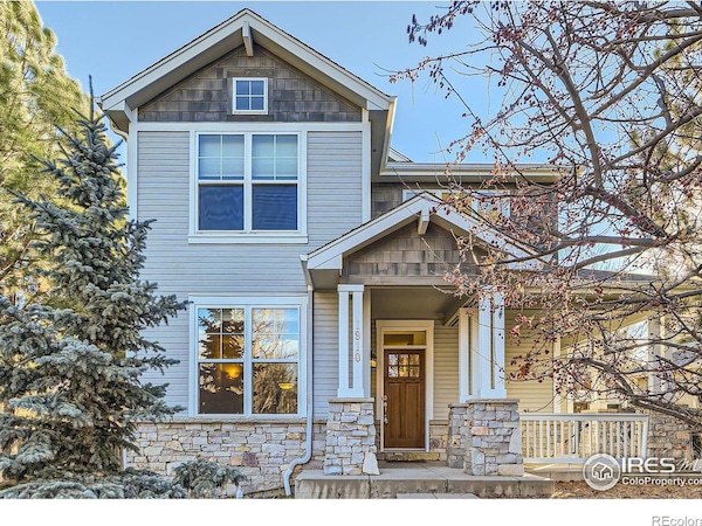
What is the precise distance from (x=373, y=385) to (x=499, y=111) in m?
7.51

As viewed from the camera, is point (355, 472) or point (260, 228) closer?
point (355, 472)

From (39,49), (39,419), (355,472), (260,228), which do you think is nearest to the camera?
(39,419)

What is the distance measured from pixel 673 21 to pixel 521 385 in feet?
27.9

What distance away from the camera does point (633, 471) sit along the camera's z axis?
9110mm

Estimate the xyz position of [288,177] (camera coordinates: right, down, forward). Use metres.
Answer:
(-0.92, -1.27, 9.70)

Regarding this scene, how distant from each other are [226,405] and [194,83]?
15.6ft

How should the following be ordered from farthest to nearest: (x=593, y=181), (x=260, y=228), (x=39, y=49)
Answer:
(x=39, y=49), (x=260, y=228), (x=593, y=181)

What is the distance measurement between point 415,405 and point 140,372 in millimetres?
6222

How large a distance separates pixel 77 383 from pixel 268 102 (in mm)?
5527

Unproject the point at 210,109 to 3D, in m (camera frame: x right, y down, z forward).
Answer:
(-2.10, -2.29, 9.78)

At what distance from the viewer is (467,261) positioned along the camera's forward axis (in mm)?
8302

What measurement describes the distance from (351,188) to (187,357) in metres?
3.40

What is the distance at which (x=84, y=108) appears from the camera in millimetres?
13432

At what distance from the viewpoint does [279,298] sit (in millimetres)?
9541

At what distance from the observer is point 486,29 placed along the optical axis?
3577 mm

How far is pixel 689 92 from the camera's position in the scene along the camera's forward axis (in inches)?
165

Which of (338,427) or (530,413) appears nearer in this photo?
(338,427)

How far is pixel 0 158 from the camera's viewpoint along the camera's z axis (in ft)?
36.9

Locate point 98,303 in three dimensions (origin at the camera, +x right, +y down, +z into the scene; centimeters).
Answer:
(-219, 35, 571)

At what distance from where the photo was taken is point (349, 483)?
7633 millimetres

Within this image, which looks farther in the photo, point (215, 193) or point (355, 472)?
point (215, 193)

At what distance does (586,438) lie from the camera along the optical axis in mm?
9923
